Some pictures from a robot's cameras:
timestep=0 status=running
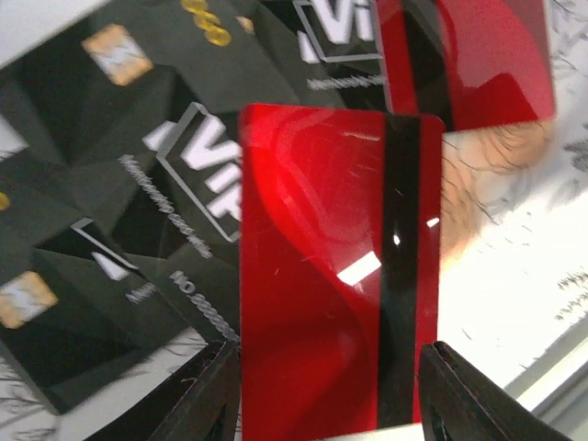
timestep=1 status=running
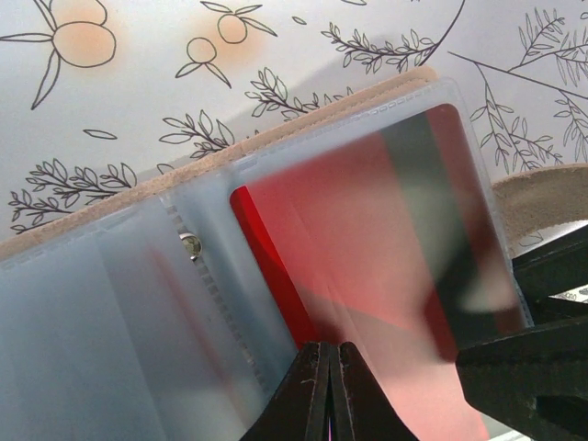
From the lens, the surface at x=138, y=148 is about 0.086 m away.
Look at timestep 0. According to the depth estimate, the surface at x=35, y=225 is 0.090 m from the camera.
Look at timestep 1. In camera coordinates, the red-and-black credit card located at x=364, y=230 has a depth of 0.095 m.
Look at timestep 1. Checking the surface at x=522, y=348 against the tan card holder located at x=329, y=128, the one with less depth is the surface at x=522, y=348.
